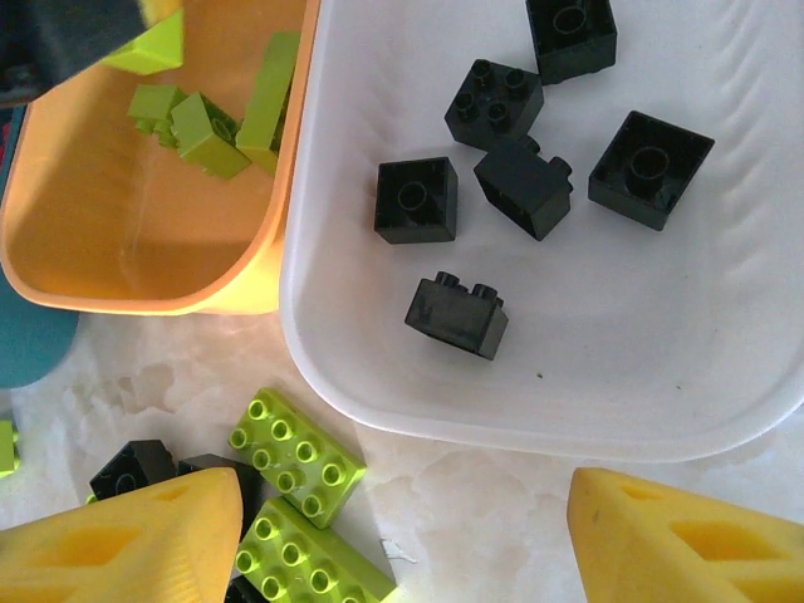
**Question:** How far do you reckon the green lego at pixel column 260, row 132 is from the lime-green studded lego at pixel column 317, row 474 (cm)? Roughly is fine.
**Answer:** around 16 cm

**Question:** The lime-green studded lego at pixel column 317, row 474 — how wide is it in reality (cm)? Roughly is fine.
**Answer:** around 3 cm

